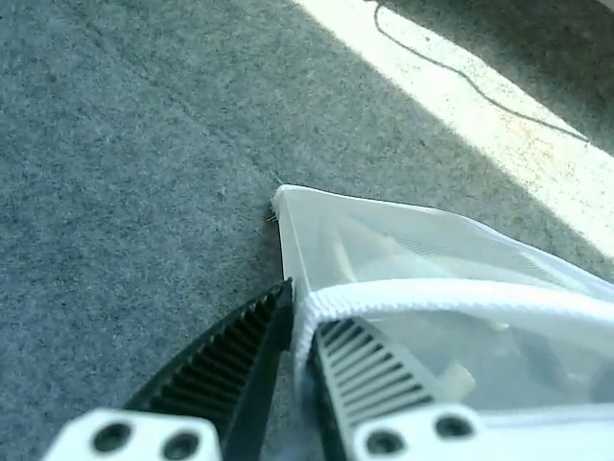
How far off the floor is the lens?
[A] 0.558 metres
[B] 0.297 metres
[B] 0.297 metres
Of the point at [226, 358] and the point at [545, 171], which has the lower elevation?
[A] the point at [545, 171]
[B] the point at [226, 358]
[A] the point at [545, 171]
